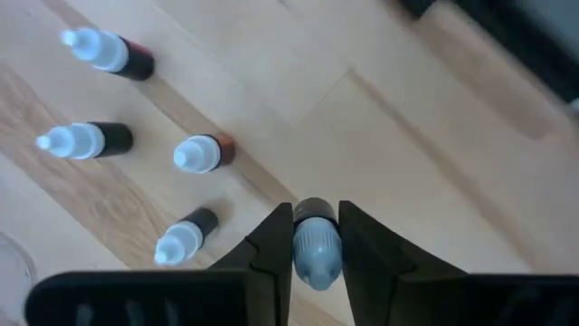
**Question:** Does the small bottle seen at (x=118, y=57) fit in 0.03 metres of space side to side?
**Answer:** yes

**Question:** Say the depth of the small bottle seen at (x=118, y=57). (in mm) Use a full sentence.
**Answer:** From the lens, the small bottle seen at (x=118, y=57) is about 138 millimetres away.

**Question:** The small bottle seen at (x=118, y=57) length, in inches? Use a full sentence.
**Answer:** The maximum extent of the small bottle seen at (x=118, y=57) is roughly 1.8 inches.

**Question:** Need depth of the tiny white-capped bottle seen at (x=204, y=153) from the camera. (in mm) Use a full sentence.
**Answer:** Relative to the camera, the tiny white-capped bottle seen at (x=204, y=153) sits at a depth of 131 millimetres.

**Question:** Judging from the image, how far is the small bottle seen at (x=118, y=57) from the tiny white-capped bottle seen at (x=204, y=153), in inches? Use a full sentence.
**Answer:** Going straight from the small bottle seen at (x=118, y=57) to the tiny white-capped bottle seen at (x=204, y=153) covers 2.5 inches.

